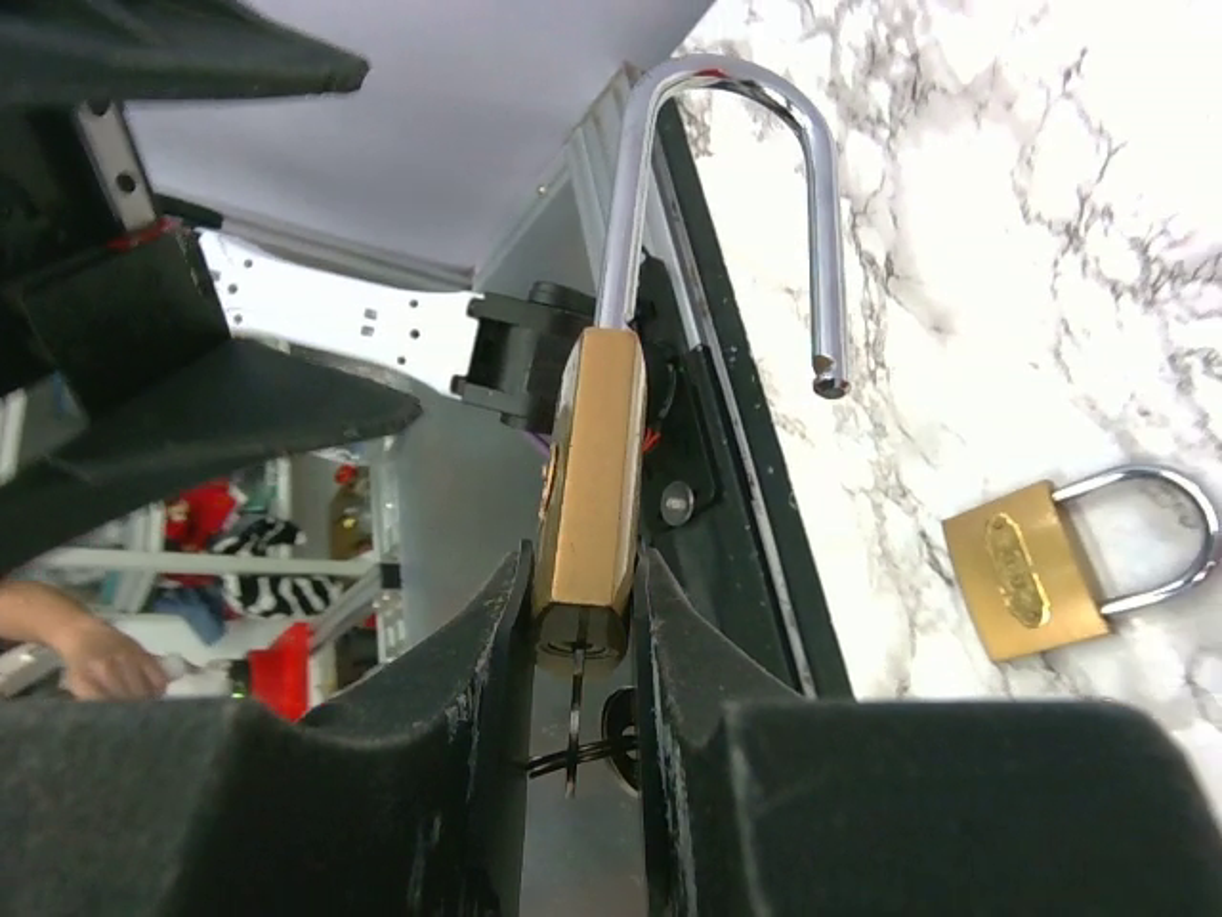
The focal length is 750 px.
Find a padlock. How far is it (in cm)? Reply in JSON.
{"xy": [1024, 574], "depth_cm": 31.3}
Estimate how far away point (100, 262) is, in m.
0.197
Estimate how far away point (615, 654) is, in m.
0.110
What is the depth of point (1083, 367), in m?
0.320
